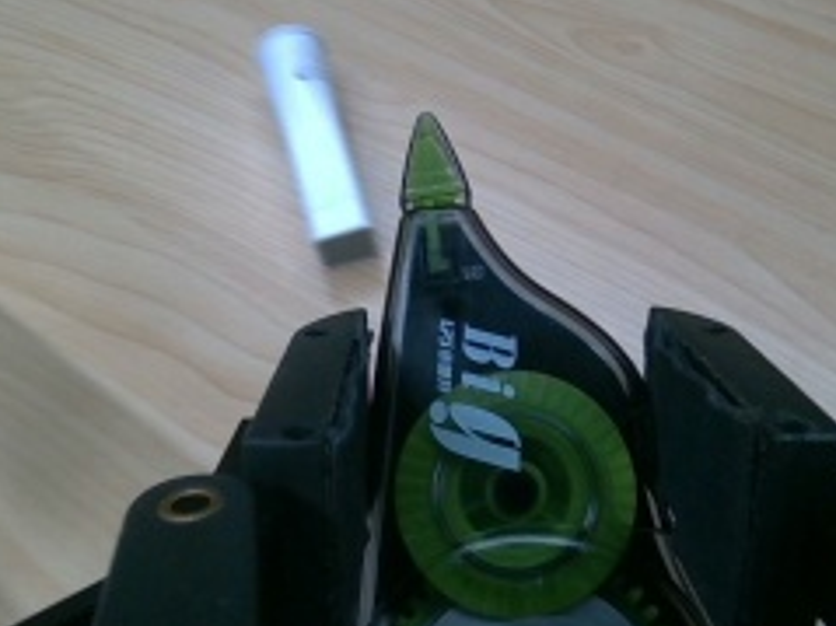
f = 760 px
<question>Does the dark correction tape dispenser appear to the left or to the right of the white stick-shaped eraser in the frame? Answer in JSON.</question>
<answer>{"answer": "right"}</answer>
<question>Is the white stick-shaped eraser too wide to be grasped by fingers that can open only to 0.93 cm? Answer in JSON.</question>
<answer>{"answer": true}</answer>
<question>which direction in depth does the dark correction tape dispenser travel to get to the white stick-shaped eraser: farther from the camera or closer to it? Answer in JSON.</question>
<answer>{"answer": "farther"}</answer>
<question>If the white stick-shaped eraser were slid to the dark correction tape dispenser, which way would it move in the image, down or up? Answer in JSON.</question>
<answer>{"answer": "down"}</answer>
